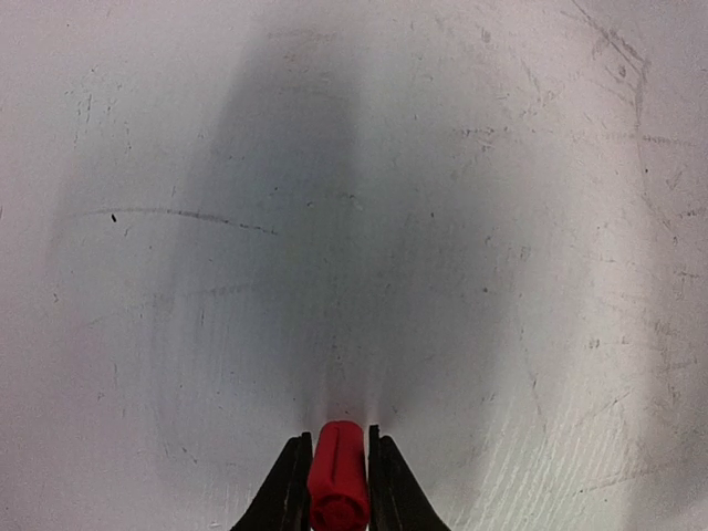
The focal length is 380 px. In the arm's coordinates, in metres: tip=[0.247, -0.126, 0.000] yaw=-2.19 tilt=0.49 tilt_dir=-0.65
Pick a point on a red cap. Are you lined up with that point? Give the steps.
Red cap: pixel (337, 470)
Spot straight below the gripper: (345, 449)
Gap right in the picture: about -0.002 m
Gap up in the picture: about 0.006 m (as if seen from straight overhead; perspective puts the point's pixel below the landing spot)
Picture right, in the arm's axes = (cos(yaw), sin(yaw)) = (cos(-2.19), sin(-2.19)) = (-0.580, -0.814)
Picture up, in the arm's axes = (-sin(yaw), cos(yaw)) = (0.814, -0.580)
Move = gap right * picture right + gap up * picture up = -0.002 * (-0.580, -0.814) + 0.006 * (0.814, -0.580) = (0.006, -0.002) m
Goal = tip + move = (0.247, -0.126) + (0.006, -0.002) = (0.253, -0.128) m
Distance to move = sqrt(0.006^2 + (-0.002)^2) = 0.006 m
Lined up (within 0.02 m)? 0.006 < 0.02, so yes
